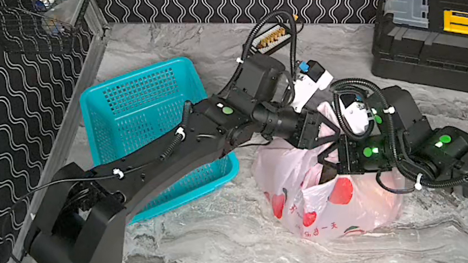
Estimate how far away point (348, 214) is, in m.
0.773
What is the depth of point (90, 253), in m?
0.434
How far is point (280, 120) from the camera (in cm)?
69.4
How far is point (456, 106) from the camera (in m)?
1.063
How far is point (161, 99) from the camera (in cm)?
105.3
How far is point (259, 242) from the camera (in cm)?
85.3
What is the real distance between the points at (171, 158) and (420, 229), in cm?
59.2
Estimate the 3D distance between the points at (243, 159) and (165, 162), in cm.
46.6
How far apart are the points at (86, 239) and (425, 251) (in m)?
0.665
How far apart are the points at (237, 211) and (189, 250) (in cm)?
12.2
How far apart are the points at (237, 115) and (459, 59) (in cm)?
60.5
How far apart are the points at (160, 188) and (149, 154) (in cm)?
4.3
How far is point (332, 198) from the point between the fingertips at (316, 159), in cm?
8.0
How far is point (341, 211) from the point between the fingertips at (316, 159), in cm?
10.7
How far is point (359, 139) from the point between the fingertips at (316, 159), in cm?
12.2
